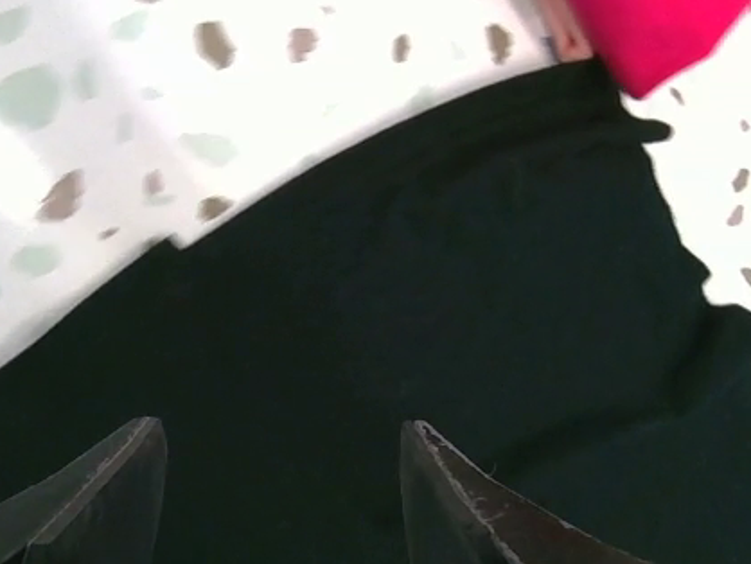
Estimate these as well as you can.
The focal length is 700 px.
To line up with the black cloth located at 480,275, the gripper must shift right.
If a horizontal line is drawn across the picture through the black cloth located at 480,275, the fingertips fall below it.
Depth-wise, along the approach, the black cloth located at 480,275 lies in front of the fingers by 15.6 centimeters.
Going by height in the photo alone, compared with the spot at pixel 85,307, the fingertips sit lower.
